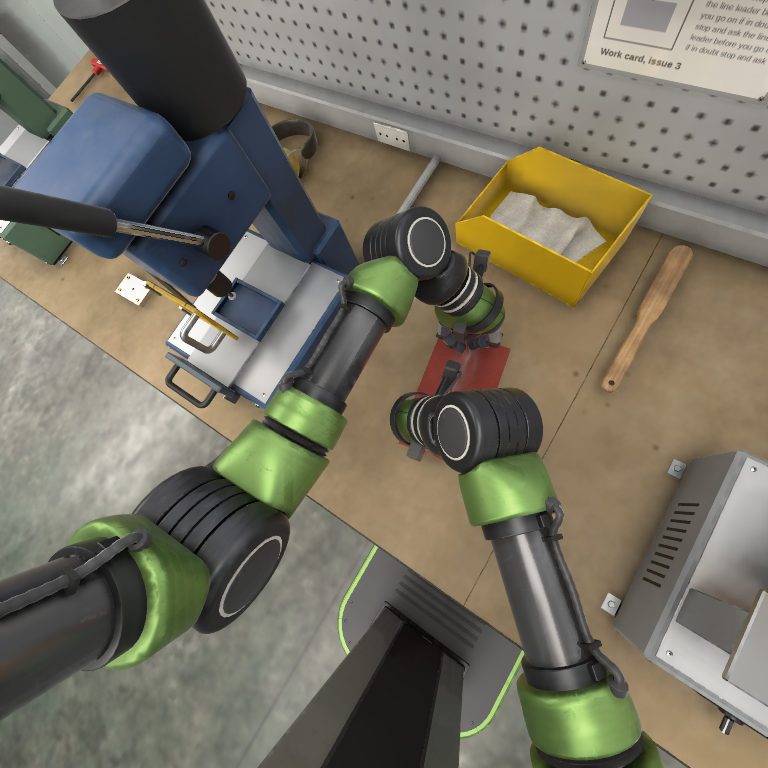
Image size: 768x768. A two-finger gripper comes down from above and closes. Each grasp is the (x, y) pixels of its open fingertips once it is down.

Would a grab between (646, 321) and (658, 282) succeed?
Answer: No

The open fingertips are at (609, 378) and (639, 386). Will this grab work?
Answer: No

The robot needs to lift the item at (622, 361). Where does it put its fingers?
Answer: [[624, 317], [656, 330]]

